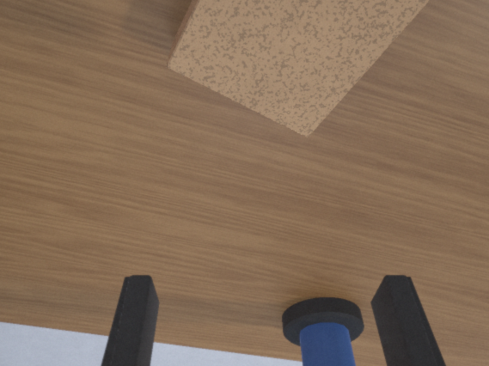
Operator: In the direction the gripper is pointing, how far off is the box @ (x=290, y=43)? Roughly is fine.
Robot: ~11 centimetres.
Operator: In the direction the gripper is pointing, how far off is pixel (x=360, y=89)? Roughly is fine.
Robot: ~14 centimetres.
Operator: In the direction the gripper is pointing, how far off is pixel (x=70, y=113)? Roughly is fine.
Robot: ~14 centimetres.
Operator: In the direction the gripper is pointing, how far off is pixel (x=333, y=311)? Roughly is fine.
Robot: ~12 centimetres.
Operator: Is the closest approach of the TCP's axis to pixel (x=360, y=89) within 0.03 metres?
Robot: No.
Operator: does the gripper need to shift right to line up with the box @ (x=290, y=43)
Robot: Yes.
